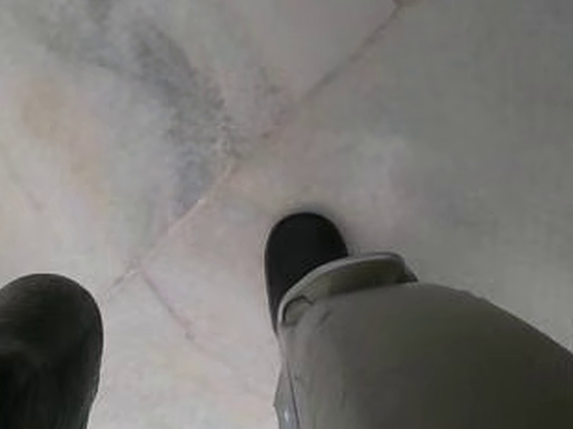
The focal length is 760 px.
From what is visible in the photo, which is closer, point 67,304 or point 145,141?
point 67,304

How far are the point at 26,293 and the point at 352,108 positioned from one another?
0.505 metres

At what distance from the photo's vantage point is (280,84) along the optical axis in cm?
58.2

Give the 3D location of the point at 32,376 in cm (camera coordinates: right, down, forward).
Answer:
(-2.6, 1.6, 7.4)

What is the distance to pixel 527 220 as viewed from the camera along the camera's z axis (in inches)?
22.98

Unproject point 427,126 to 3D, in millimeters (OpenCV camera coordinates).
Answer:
(110, -68, 582)

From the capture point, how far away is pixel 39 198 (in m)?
0.590

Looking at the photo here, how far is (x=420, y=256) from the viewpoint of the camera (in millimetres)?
587

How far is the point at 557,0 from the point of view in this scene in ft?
1.889

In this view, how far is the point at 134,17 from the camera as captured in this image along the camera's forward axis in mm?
581

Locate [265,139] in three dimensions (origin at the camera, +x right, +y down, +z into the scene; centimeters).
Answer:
(-1.7, -5.8, 58.4)

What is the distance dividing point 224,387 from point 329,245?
5.82 inches

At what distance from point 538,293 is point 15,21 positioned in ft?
1.521

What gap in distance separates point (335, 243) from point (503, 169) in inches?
5.74

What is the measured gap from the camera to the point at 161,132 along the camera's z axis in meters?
0.585

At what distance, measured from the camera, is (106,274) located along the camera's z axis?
59.2 centimetres

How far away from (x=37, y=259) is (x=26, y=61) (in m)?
0.155

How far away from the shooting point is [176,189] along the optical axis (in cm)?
58.7

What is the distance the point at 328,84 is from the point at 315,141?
0.045 m

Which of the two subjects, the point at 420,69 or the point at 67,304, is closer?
the point at 67,304
